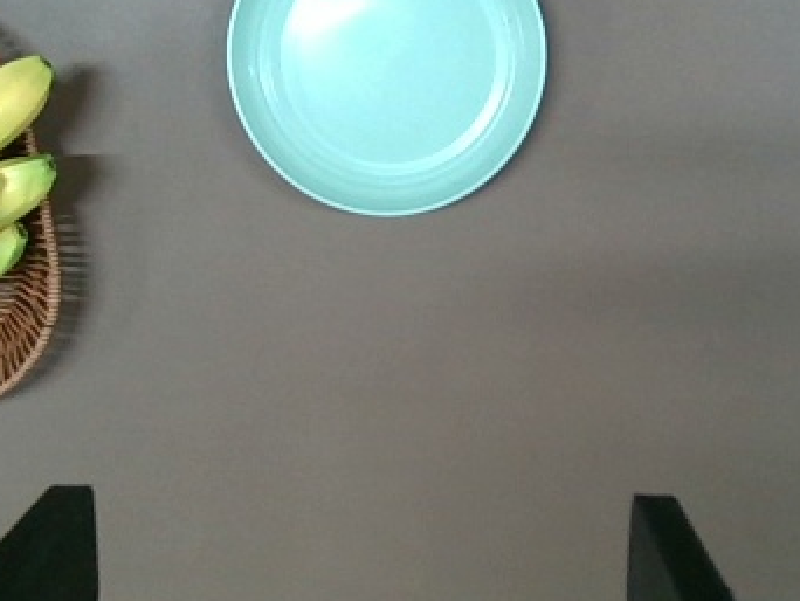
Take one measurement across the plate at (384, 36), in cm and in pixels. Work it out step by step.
True size ≈ 19.9 cm
Edges: (228, 54), (546, 54)
Size in pixels = 546 - 228 = 318 px
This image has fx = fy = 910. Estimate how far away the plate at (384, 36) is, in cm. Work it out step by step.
Depth = focal length · true size / size in pixels = 910 · 19.9 / 318 = 56.9 cm
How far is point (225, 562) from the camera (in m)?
0.659
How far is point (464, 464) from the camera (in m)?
0.638
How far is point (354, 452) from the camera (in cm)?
63.9
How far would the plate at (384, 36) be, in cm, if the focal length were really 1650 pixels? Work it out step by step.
Depth = focal length · true size / size in pixels = 1650 · 19.9 / 318 = 103.3 cm
